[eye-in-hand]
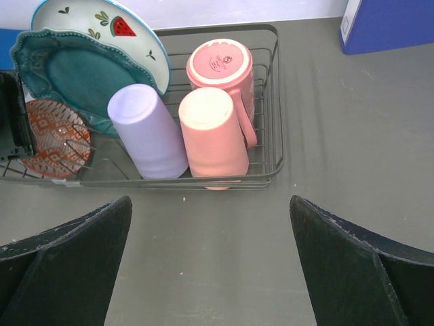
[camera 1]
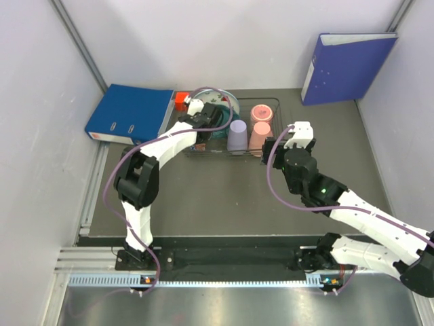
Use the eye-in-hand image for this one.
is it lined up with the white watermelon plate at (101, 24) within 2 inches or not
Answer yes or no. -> No.
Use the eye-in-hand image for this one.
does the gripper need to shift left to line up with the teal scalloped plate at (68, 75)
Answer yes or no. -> Yes.
